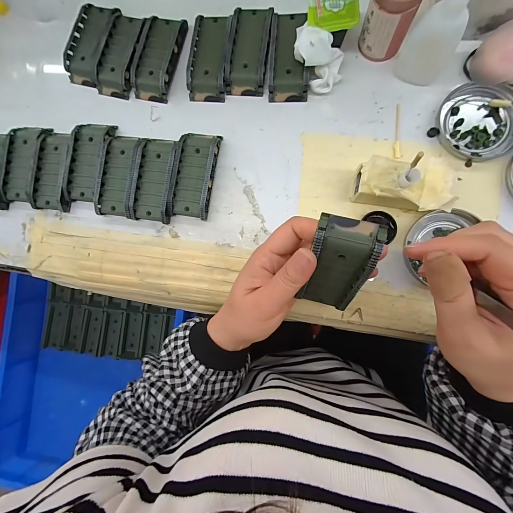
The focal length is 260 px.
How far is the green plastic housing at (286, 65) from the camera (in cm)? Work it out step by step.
Endpoints: (288, 14), (288, 101)
Actual size ~ 9.6 cm
Apparent size = 101 - 14 = 87 px
Depth = focal length * actual size / apparent size = 260 * 9.6 / 87 = 28.7 cm
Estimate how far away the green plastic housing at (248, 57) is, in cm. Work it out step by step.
Endpoints: (252, 9), (242, 95)
Actual size ~ 9.8 cm
Apparent size = sqrt((252 - 242)**2 + (95 - 9)**2) = 87 px
Depth = focal length * actual size / apparent size = 260 * 9.8 / 87 = 29.3 cm
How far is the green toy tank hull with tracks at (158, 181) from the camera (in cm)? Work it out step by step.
Endpoints: (159, 140), (150, 220)
Actual size ~ 9.2 cm
Apparent size = sqrt((159 - 150)**2 + (220 - 140)**2) = 81 px
Depth = focal length * actual size / apparent size = 260 * 9.2 / 81 = 29.5 cm
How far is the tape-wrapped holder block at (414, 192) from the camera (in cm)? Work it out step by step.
Endpoints: (353, 182), (456, 197)
Actual size ~ 9.9 cm
Apparent size = sqrt((456 - 353)**2 + (197 - 182)**2) = 104 px
Depth = focal length * actual size / apparent size = 260 * 9.9 / 104 = 24.8 cm
